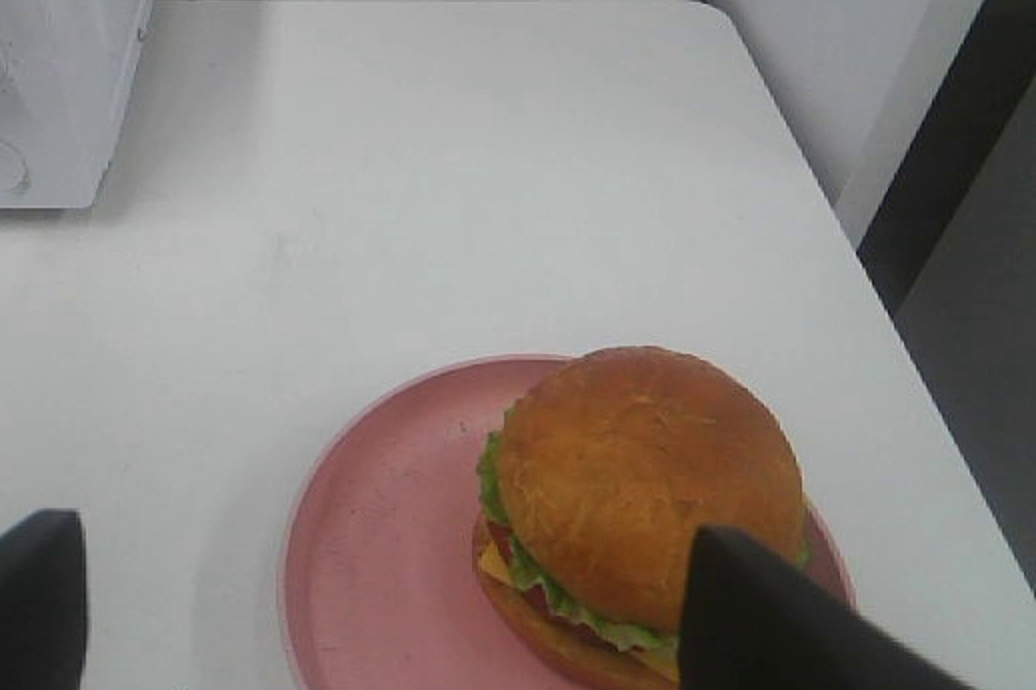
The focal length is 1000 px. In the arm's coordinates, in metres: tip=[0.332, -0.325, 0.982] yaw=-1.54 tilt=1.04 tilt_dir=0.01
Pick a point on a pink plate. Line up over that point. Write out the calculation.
Pink plate: at (399, 663)
Spot straight below the gripper: below the image
Error right in the image ≈ 0.013 m
Error up in the image ≈ 0.081 m
Image right, in the arm's axes = (cos(yaw), sin(yaw)) = (cos(-1.54), sin(-1.54)) = (0.031, -1.000)
Image up, in the arm's axes = (-sin(yaw), cos(yaw)) = (1.000, 0.031)
Move = error right * image right + error up * image up = 0.013 * (0.031, -1.000) + 0.081 * (1.000, 0.031) = (0.081, -0.010) m
Goal = tip + move = (0.332, -0.325) + (0.081, -0.010) = (0.413, -0.335) m
Distance to move = sqrt(0.081^2 + (-0.010)^2) = 0.082 m
Lined up before the move (within 0.02 m)? 0.082 >= 0.02, so no
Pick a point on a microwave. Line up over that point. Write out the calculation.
Microwave: at (17, 65)
Spot straight below the gripper: below the image
Error right in the image ≈ -0.160 m
Error up in the image ≈ 0.331 m
Image right, in the arm's axes = (cos(yaw), sin(yaw)) = (cos(-1.54), sin(-1.54)) = (0.031, -1.000)
Image up, in the arm's axes = (-sin(yaw), cos(yaw)) = (1.000, 0.031)
Move = error right * image right + error up * image up = -0.160 * (0.031, -1.000) + 0.331 * (1.000, 0.031) = (0.326, 0.170) m
Goal = tip + move = (0.332, -0.325) + (0.326, 0.170) = (0.658, -0.155) m
Distance to move = sqrt(0.326^2 + 0.170^2) = 0.368 m
Lined up before the move (within 0.02 m)? 0.368 >= 0.02, so no
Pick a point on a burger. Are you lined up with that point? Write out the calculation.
Burger: at (643, 509)
Spot straight below the gripper: below the image
Error right in the image ≈ 0.084 m
Error up in the image ≈ 0.095 m
Image right, in the arm's axes = (cos(yaw), sin(yaw)) = (cos(-1.54), sin(-1.54)) = (0.031, -1.000)
Image up, in the arm's axes = (-sin(yaw), cos(yaw)) = (1.000, 0.031)
Move = error right * image right + error up * image up = 0.084 * (0.031, -1.000) + 0.095 * (1.000, 0.031) = (0.098, -0.081) m
Goal = tip + move = (0.332, -0.325) + (0.098, -0.081) = (0.430, -0.406) m
Distance to move = sqrt(0.098^2 + (-0.081)^2) = 0.127 m
Lined up (within 0.02 m)? 0.127 >= 0.02, so no
